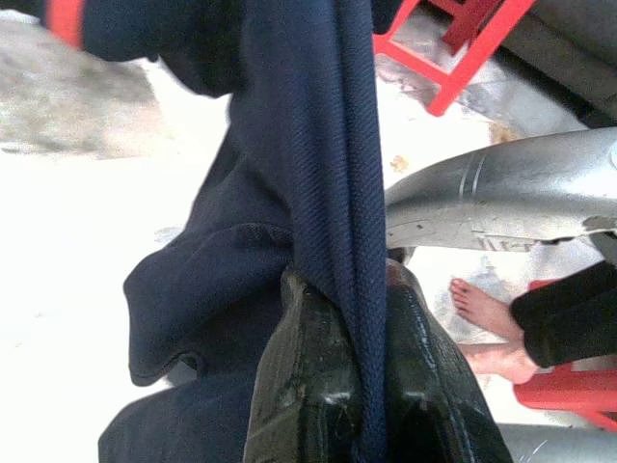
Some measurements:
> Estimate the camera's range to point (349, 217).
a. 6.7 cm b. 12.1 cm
a
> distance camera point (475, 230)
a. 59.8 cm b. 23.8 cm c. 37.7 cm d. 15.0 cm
c
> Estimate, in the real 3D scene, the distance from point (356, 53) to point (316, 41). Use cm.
0.9 cm
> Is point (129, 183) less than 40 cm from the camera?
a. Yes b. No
b
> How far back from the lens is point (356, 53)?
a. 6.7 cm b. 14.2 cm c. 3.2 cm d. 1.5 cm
a
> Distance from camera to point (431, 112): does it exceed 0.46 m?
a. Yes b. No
a
